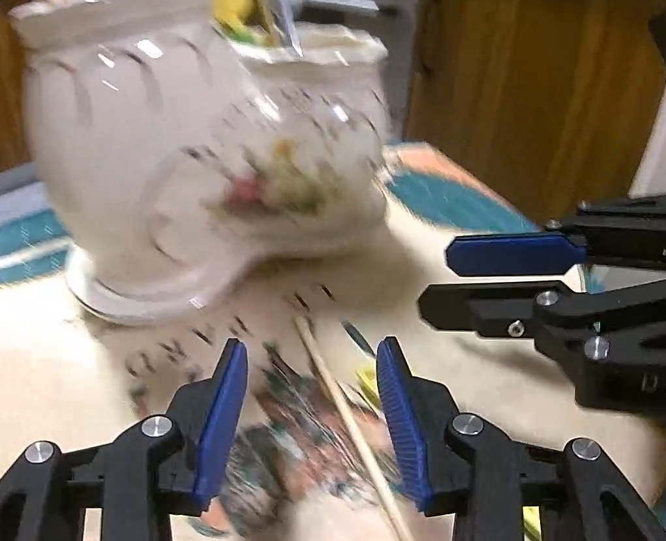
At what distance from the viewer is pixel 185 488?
0.064 metres

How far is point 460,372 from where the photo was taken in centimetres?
17.8

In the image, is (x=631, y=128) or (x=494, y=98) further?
(x=494, y=98)

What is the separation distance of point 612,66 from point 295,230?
0.442 meters

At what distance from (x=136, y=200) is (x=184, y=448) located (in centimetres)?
9.0

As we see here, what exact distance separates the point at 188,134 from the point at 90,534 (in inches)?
5.95

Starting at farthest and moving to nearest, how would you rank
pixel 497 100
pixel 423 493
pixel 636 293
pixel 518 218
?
pixel 497 100 → pixel 518 218 → pixel 636 293 → pixel 423 493

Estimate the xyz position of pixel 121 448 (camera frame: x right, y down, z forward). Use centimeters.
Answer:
(-4.2, 3.6, 6.7)

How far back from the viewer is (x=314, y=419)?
0.156 meters

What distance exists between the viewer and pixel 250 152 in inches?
6.02

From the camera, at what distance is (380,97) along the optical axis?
17.7 cm

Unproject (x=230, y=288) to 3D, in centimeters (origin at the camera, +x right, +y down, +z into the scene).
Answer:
(-5.4, 1.0, 20.7)

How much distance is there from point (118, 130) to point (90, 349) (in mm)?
112

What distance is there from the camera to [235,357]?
11.0cm

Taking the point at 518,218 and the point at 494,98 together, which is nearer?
the point at 518,218

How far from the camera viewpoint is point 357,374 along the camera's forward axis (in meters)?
0.174

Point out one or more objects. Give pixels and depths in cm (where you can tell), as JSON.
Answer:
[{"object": "yellow plastic utensil", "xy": [369, 380]}, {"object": "cloth-covered table", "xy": [7, 413], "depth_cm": 13.0}, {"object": "single wooden chopstick", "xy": [366, 452], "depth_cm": 14.4}]

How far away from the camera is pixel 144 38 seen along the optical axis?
101mm
